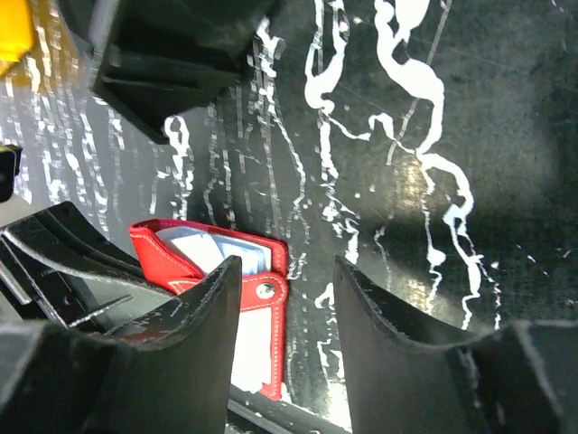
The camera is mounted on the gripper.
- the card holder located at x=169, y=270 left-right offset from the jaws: left by 72 mm
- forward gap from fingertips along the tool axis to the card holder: 32 mm
